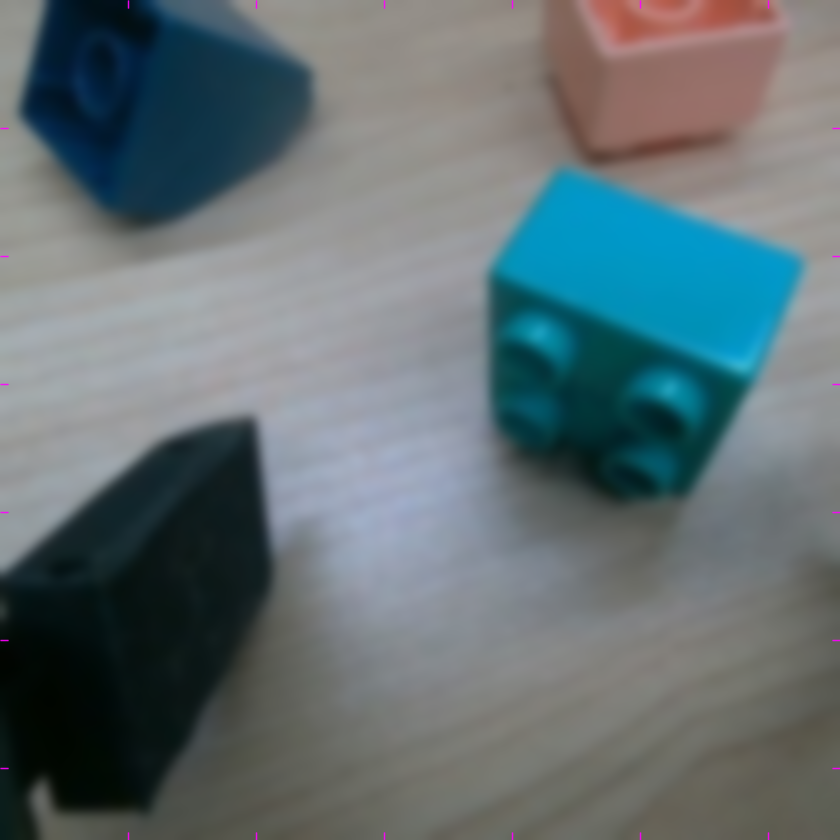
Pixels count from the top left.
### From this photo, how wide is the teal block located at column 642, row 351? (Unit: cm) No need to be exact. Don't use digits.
three centimetres

